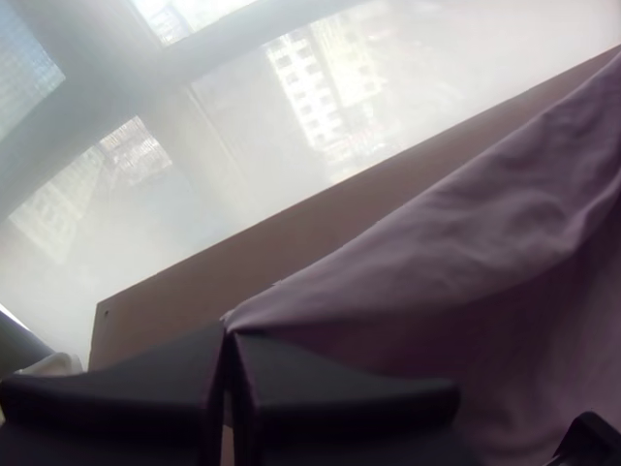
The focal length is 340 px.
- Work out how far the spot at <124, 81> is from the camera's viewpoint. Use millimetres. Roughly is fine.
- Around 360 mm.
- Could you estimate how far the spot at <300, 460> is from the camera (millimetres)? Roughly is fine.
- 37 mm or so.
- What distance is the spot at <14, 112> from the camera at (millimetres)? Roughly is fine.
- That's 312 mm.
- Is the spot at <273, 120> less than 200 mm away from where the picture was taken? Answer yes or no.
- No.
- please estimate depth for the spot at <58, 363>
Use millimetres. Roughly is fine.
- 304 mm.
